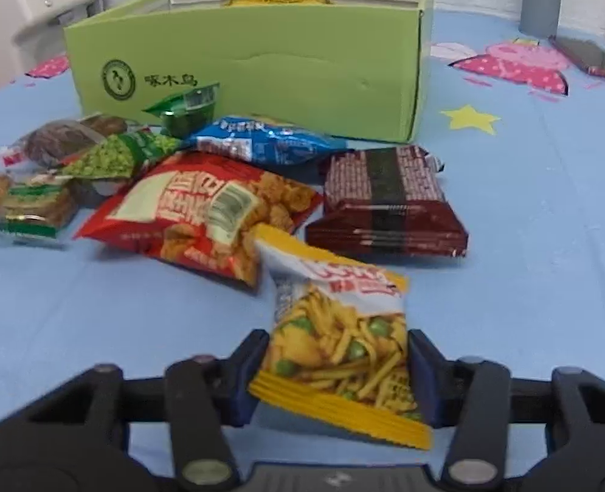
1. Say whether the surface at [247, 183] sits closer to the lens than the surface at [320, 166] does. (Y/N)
Y
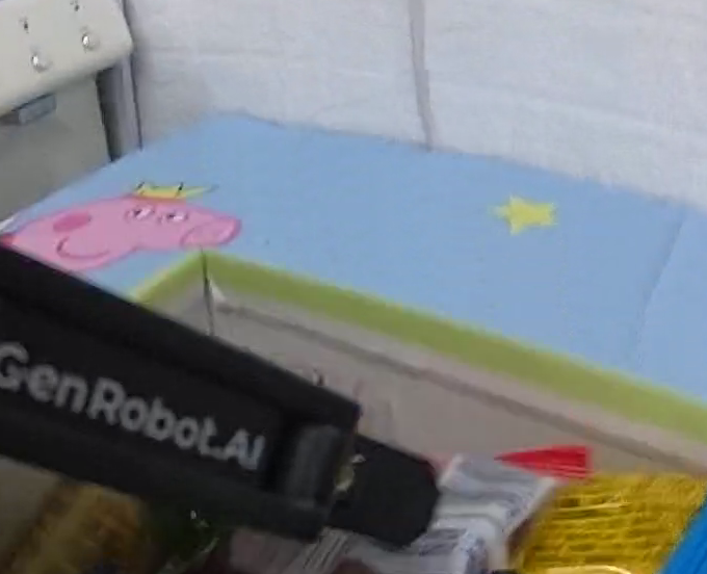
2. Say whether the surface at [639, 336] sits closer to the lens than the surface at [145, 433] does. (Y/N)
N
